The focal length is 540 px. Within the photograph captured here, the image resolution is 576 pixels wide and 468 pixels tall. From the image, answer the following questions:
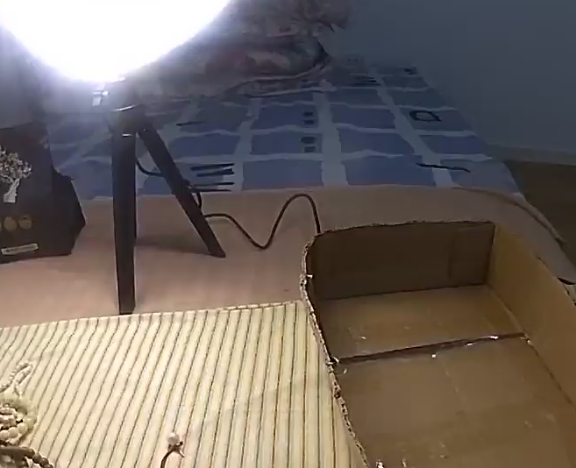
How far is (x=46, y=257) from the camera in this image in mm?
555

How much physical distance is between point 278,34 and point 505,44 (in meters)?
0.865

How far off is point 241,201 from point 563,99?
4.856 ft

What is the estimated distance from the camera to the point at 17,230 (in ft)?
1.760

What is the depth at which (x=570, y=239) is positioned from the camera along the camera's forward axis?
1.249 meters

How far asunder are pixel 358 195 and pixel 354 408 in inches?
14.06

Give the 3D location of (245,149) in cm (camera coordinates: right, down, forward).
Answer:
(-7.0, -13.8, 86.8)

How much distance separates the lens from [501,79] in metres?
1.643

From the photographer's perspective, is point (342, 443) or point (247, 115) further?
point (247, 115)

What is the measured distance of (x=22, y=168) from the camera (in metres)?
0.521

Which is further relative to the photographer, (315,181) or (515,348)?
(315,181)

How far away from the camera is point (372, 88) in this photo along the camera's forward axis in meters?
1.295

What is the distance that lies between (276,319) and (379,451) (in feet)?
0.526

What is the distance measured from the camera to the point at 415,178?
0.732 meters

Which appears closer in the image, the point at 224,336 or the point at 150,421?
the point at 150,421

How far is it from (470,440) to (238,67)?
104.7cm

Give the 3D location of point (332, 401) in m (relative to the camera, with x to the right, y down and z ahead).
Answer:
(0.029, 0.111, 0.344)

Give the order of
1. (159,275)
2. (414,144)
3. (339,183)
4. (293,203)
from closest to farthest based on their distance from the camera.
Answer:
(159,275) < (293,203) < (339,183) < (414,144)

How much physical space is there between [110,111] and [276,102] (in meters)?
0.732

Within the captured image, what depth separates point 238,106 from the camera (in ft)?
3.685

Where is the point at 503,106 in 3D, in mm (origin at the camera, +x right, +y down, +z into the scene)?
(711, -451, 1687)

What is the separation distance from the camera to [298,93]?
3.951ft

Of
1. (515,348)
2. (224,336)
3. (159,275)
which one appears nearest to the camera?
(515,348)
